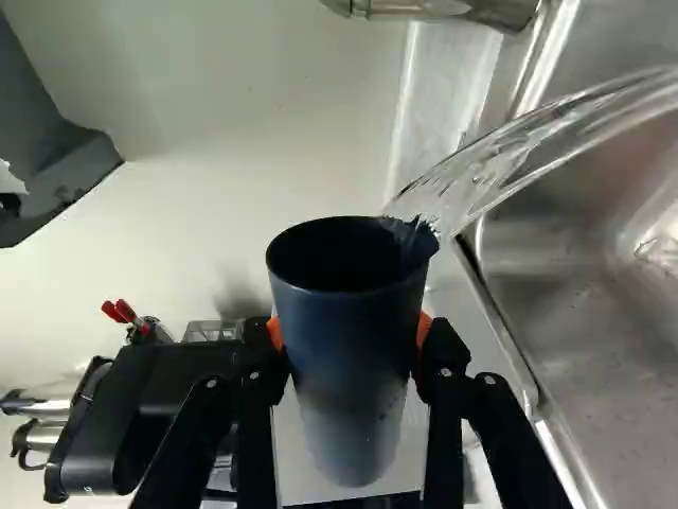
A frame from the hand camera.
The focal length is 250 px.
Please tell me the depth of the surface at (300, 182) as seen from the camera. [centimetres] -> 44.6 cm
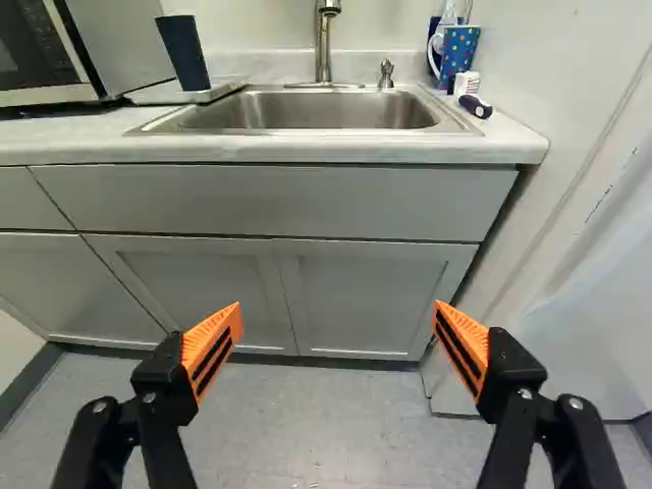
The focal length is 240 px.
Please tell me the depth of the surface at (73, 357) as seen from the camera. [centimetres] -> 97.1 cm
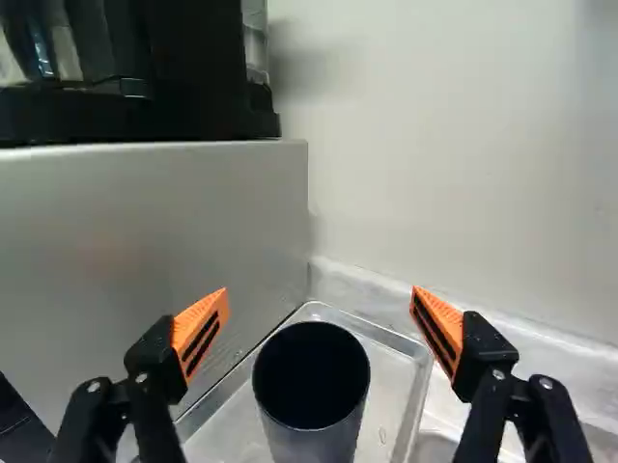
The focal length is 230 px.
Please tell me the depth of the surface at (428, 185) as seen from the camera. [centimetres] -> 34.2 cm
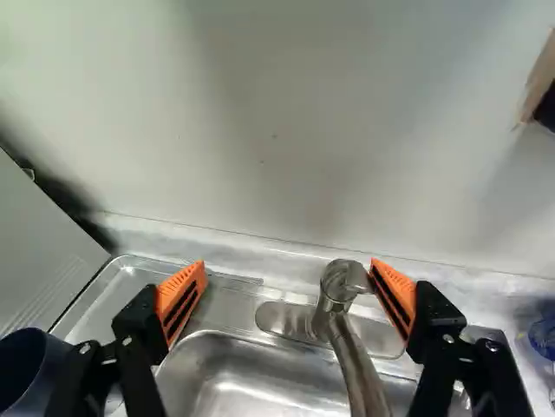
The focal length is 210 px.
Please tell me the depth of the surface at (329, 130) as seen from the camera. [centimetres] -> 23.3 cm
